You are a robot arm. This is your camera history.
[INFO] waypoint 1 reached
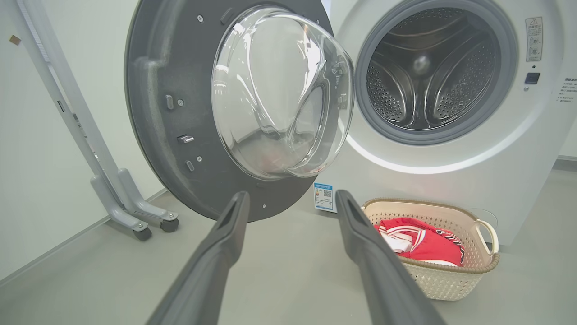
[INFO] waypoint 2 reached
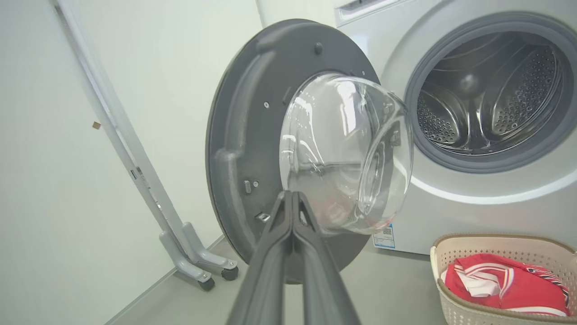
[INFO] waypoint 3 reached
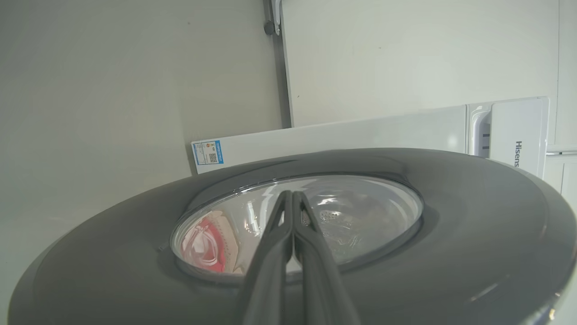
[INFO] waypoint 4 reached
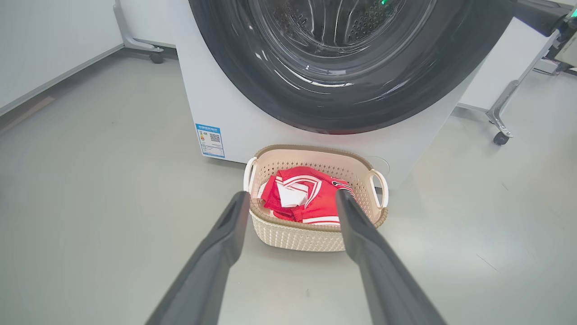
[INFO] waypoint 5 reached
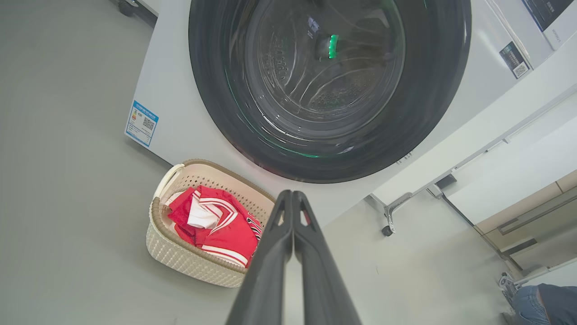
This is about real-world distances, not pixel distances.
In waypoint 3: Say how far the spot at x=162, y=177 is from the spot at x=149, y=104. 197 millimeters.
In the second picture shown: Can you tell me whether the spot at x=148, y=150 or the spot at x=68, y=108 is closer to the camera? The spot at x=68, y=108.
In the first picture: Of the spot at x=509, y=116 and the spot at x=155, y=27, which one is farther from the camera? The spot at x=509, y=116.
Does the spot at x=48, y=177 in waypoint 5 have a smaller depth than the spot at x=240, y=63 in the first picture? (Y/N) N.
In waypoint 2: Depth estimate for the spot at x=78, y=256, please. 681 millimeters.
